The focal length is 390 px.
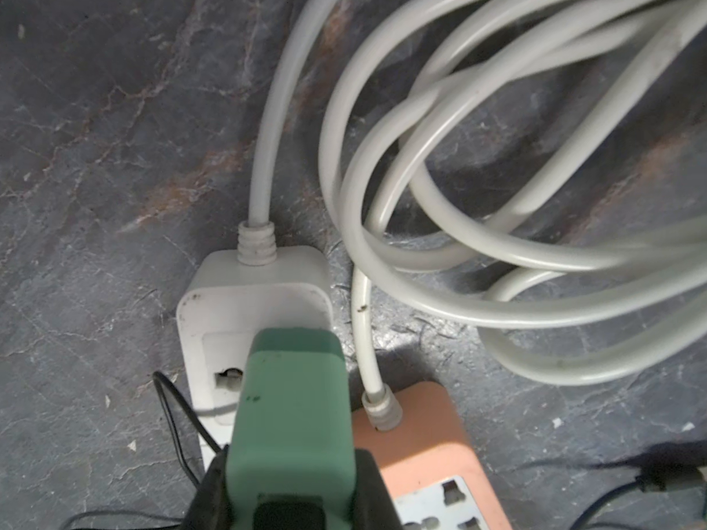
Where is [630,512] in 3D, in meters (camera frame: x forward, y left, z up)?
(0.202, -0.123, -0.106)

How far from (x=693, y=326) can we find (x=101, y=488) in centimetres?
22.9

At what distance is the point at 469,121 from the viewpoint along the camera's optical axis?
5.27 inches

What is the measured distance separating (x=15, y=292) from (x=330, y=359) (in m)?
0.130

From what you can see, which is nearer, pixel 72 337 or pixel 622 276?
pixel 622 276

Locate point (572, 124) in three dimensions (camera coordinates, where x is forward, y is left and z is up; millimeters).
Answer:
(138, -68, 42)

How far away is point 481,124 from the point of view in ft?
0.441

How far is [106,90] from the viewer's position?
0.115m

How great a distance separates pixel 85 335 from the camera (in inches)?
5.62

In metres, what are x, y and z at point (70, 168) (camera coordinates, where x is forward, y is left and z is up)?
(0.122, 0.099, 0.032)

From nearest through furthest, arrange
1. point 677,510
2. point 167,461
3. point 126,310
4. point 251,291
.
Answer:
1. point 251,291
2. point 126,310
3. point 167,461
4. point 677,510

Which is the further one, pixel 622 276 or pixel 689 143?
pixel 689 143

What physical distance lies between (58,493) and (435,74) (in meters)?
0.235

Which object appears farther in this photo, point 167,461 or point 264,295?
point 167,461

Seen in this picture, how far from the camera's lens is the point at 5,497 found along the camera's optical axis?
167 mm

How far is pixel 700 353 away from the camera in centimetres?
17.6

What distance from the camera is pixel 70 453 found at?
0.161m

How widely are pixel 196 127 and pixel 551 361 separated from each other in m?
0.128

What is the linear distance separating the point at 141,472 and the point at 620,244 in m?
0.204

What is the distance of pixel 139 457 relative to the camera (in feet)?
0.544

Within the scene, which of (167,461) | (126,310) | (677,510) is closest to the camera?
(126,310)

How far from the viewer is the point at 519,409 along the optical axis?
0.580ft
